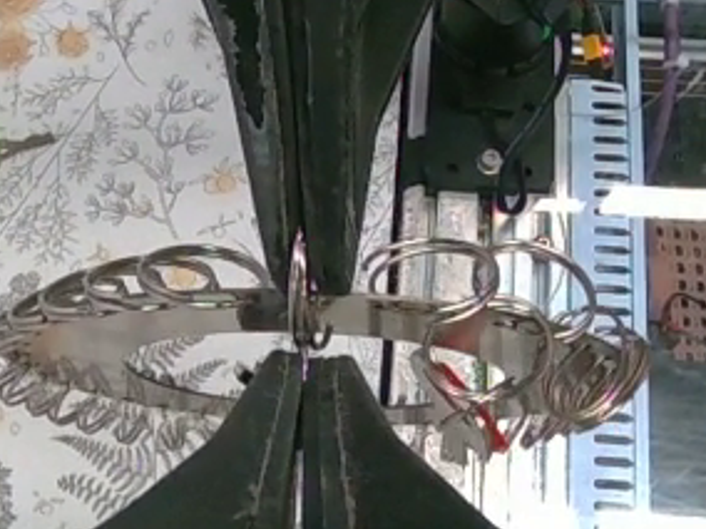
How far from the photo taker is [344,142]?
0.452ft

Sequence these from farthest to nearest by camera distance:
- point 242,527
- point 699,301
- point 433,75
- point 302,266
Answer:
point 433,75 → point 699,301 → point 302,266 → point 242,527

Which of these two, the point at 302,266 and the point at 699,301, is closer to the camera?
the point at 302,266

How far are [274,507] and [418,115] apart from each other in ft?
1.551

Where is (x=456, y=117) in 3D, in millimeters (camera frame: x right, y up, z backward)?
(57, 81, -536)

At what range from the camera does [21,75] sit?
0.563m

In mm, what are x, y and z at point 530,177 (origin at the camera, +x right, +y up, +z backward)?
(96, 47, -528)

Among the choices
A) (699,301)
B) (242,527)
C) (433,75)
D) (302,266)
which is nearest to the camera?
(242,527)

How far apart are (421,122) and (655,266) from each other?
0.486 ft

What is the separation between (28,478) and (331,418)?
414mm

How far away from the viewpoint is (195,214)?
20.87 inches

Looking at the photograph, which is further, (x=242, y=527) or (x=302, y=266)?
(x=302, y=266)

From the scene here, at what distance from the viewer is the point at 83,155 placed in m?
0.544

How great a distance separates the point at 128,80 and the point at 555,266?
266 millimetres

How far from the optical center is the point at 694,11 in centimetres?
57.3

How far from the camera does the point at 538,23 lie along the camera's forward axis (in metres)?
0.462

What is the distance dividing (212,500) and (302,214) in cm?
6.2

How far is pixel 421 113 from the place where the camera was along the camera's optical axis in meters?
0.545

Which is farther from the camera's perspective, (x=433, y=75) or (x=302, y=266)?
(x=433, y=75)

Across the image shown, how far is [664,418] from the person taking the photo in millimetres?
488

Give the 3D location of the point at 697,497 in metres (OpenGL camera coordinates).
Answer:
(0.167, -0.113, -0.475)

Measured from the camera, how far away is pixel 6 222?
1.741 ft

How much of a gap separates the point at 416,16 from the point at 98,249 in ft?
1.277
